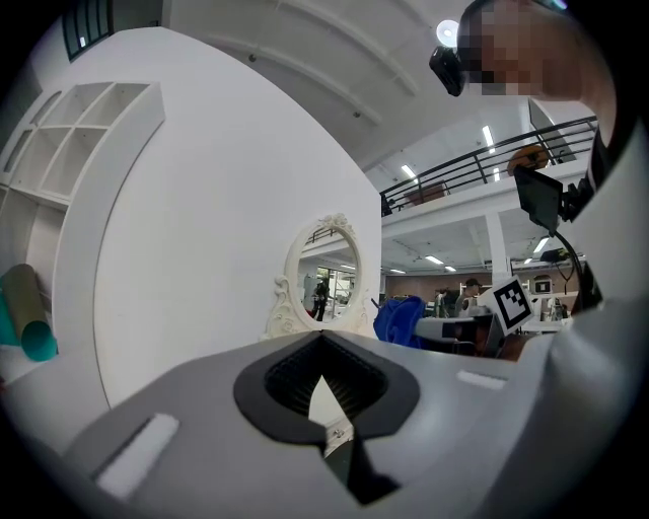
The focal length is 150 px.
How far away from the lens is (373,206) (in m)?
1.248

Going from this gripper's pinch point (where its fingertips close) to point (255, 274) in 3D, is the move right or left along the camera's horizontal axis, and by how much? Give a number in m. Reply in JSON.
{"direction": "left", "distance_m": 0.317}

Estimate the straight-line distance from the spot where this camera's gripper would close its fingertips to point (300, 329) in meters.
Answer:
0.719

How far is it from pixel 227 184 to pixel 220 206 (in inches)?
4.72

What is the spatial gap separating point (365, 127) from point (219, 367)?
527.6cm

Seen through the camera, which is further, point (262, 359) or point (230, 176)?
point (230, 176)

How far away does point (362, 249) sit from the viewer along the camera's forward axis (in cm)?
103.1

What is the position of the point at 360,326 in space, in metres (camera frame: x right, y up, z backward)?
(0.268, -0.471, -0.957)

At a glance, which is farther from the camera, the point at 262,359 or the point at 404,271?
the point at 404,271

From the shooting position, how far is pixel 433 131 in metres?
2.614

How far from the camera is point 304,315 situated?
2.468ft

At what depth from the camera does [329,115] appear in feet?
11.052

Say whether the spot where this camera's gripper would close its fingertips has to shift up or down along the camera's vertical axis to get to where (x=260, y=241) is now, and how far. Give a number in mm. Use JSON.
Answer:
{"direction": "up", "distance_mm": 127}

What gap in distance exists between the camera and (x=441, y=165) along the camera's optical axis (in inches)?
96.32

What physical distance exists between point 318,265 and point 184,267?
679mm

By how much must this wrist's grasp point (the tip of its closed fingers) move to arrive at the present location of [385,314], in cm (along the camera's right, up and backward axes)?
(9.8, -4.1, -12.0)

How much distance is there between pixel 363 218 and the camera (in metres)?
1.150

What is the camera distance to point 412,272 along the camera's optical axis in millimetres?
5386

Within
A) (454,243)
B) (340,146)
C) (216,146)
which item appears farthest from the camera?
(454,243)

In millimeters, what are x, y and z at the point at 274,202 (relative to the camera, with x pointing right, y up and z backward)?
(-247, 293, -776)

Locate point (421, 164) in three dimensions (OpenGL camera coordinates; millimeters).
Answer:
(3006, 2754, -3682)

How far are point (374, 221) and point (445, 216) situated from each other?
2.085 metres

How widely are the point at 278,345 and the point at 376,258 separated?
1196 millimetres

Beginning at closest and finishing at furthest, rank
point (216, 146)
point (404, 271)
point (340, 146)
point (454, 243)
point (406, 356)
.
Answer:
point (406, 356) → point (216, 146) → point (340, 146) → point (454, 243) → point (404, 271)

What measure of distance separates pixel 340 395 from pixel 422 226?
329.4 centimetres

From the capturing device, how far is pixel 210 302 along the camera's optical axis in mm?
567
